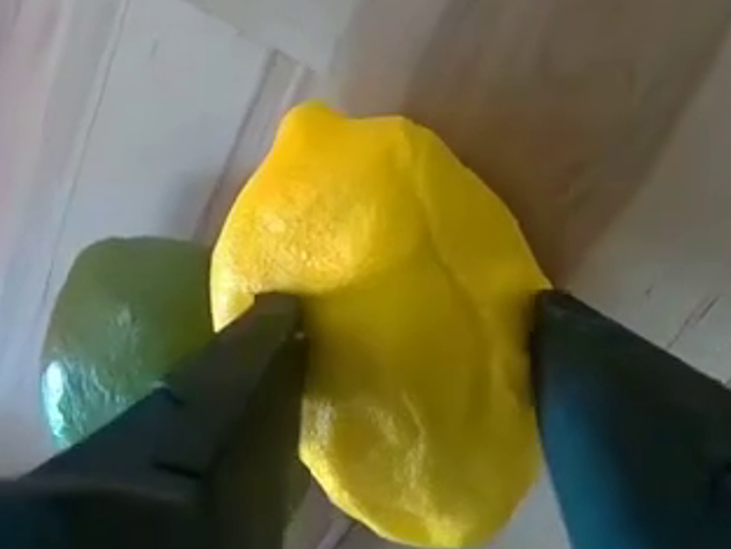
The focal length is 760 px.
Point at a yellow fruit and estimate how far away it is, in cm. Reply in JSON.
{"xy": [386, 321], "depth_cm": 9.4}
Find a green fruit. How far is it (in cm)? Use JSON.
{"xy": [117, 332], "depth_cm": 11.1}
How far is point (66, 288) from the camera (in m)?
0.119
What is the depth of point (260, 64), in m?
0.129
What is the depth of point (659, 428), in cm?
6.7
